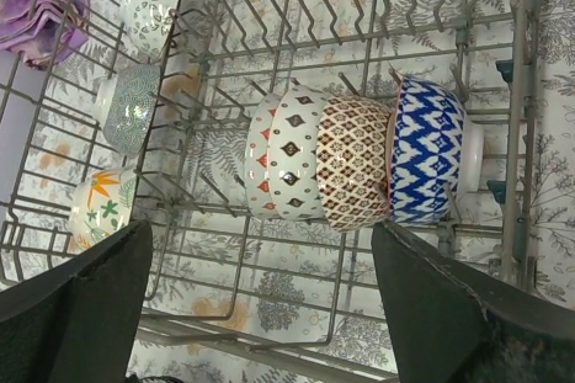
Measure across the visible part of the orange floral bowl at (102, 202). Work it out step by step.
True size: about 8.3 cm
Edge pixels: (68, 224), (135, 185)
Size in the image = sqrt((135 - 68)^2 + (224 - 185)^2) = 78 px
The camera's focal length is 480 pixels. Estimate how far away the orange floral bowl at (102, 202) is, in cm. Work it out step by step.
Depth = focal length * true size / size in the image = 480 * 8.3 / 78 = 51.1 cm
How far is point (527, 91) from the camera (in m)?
0.406
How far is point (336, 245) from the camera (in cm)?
47.0
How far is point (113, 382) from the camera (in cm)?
11.1
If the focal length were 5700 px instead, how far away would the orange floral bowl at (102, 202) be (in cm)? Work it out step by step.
Depth = focal length * true size / size in the image = 5700 * 8.3 / 78 = 606.5 cm
